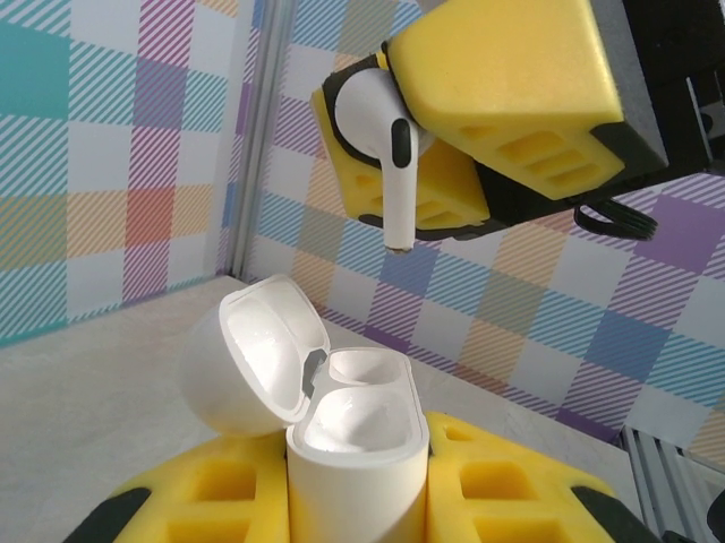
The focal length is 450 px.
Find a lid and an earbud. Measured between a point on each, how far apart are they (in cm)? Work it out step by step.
Lid: at (238, 362), depth ≈ 6.1 cm
Earbud: at (374, 121), depth ≈ 7.5 cm
Offset in the image plane ≈ 4.2 cm
Depth offset = 7.5 - 6.1 = 1.4 cm
Straight-line distance = √(offset in the image plane² + depth offset²) = √(4.2² + 1.4²) = 4.4 cm
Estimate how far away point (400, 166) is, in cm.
7.5
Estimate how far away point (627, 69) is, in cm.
8.1
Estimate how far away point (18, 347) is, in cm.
50.9
